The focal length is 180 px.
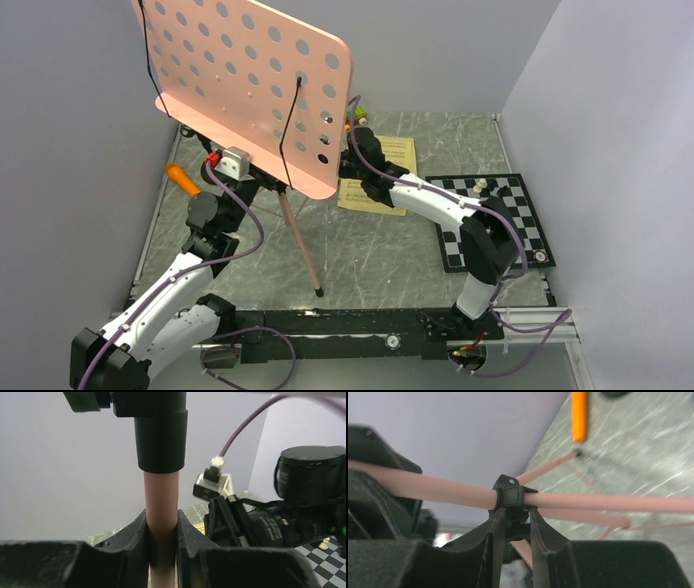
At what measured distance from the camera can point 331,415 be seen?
0.589 meters

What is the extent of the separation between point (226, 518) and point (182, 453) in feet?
0.435

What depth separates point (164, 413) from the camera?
7.8 cm

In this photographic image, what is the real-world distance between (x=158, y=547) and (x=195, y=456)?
24.51 inches

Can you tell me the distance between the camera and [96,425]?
0.495m

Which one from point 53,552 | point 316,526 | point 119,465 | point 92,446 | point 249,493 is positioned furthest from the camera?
point 249,493

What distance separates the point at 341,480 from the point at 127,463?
523 mm

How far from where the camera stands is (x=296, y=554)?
3.4 centimetres

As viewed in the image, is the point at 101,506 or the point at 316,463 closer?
the point at 316,463

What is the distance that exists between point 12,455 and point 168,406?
544 millimetres

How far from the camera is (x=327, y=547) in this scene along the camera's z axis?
1.853 feet

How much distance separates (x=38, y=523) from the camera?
0.532m

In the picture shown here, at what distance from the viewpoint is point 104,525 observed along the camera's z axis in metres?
0.637

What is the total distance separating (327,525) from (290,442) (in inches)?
25.49

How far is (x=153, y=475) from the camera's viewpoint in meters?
0.093

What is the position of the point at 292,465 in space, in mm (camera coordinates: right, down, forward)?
(128, -28, 186)

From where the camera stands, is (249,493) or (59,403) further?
(249,493)

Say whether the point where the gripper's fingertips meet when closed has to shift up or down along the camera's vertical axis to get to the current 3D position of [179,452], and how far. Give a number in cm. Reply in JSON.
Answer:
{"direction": "up", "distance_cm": 3.7}

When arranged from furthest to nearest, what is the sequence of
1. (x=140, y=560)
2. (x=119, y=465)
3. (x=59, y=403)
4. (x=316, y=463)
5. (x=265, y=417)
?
1. (x=265, y=417)
2. (x=119, y=465)
3. (x=59, y=403)
4. (x=316, y=463)
5. (x=140, y=560)

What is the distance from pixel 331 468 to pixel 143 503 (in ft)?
1.894

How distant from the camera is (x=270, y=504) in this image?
0.748ft

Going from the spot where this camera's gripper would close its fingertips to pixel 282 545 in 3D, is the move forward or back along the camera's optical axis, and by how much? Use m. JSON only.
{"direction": "forward", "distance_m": 0.046}

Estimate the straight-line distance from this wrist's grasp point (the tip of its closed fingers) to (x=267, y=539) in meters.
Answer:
0.125

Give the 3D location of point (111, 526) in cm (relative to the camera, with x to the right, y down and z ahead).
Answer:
(-22.5, 13.0, 65.4)

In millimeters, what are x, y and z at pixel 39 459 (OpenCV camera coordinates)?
(-358, -86, 468)

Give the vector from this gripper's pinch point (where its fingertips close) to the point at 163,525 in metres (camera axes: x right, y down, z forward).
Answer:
(0.001, 0.003, -0.043)

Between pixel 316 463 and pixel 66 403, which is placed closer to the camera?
pixel 316 463
